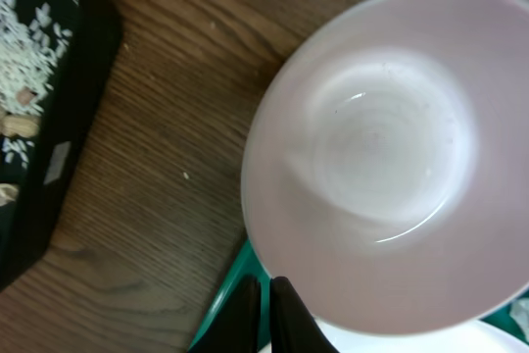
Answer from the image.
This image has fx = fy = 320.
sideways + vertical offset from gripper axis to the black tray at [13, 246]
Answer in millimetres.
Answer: 123 millimetres left, 26 millimetres down
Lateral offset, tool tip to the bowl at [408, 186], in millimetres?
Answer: 71 millimetres right
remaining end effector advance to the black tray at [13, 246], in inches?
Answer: approximately 2.1 inches
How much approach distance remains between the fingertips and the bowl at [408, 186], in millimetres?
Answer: approximately 67 millimetres
